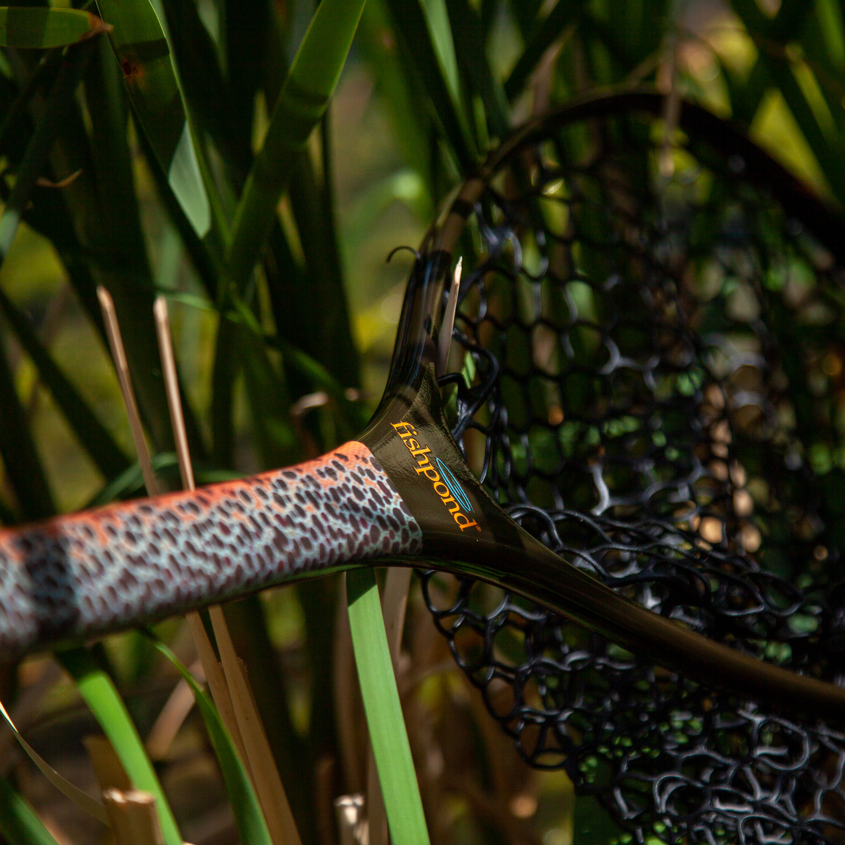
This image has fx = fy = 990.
Query: i need the depth for the thin wooden stick @ <154, 488>
Result: 35.9 centimetres
